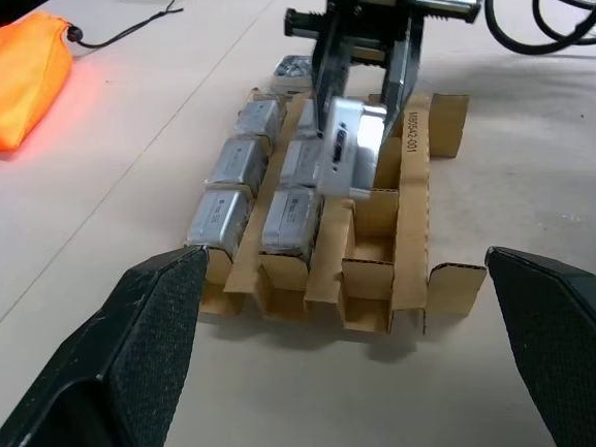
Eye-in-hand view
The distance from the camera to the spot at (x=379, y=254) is 25 cm.
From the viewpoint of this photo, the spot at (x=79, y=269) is 29 cm away.
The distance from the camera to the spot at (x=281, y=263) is 22 cm.
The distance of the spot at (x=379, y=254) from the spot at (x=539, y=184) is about 13 cm.
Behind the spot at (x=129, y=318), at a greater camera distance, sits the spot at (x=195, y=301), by 3 cm.
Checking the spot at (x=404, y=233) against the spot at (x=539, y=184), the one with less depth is the spot at (x=404, y=233).
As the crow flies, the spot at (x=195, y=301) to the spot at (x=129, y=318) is 3 cm.
